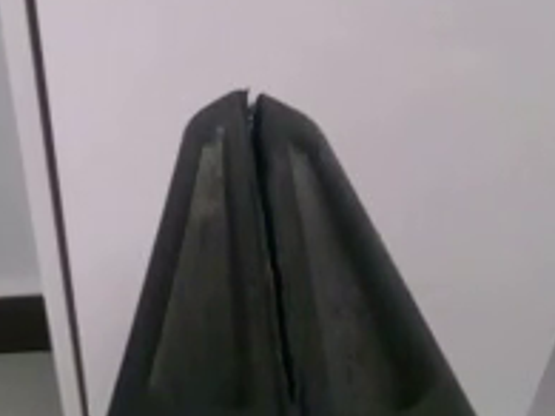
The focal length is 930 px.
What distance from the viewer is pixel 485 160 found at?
1.279 feet

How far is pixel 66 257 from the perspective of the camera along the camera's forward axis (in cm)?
39.8

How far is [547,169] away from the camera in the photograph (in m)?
0.398

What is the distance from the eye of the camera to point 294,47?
0.335 meters

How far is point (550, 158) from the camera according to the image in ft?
1.294

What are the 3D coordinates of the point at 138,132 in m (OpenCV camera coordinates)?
(-0.053, -0.029, 0.350)

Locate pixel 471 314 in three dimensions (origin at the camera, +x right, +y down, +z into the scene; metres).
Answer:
(0.091, 0.051, 0.459)

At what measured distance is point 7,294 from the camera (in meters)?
0.773

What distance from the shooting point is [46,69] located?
12.78 inches

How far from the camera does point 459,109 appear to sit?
0.368m

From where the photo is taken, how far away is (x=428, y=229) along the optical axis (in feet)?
1.351
